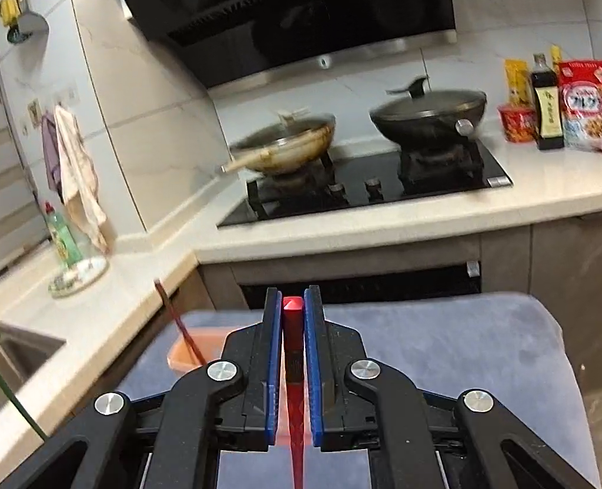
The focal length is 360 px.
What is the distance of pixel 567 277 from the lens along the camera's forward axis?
0.683 m

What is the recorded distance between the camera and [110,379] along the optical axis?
60.0 cm

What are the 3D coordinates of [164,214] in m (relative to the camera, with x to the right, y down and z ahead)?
(-0.397, -0.083, 1.008)

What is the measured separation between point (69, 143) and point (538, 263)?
121.0 centimetres

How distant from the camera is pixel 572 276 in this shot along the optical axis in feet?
2.226

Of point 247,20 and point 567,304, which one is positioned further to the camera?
point 247,20

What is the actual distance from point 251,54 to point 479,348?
1.062 meters

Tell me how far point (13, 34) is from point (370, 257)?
44.32 inches

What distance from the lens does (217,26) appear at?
3.153 feet

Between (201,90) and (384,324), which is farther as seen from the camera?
(201,90)

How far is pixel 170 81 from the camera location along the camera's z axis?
1.053 meters

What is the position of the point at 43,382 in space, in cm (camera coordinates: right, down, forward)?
(-46.5, 26.7, 50.8)

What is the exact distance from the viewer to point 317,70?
114.9 cm

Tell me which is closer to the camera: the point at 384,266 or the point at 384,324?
the point at 384,324

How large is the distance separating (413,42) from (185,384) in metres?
1.180

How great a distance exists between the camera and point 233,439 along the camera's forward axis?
6.4 cm

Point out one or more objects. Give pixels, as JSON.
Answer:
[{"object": "red chopstick", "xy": [296, 432]}]

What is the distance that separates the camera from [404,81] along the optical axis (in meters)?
1.096
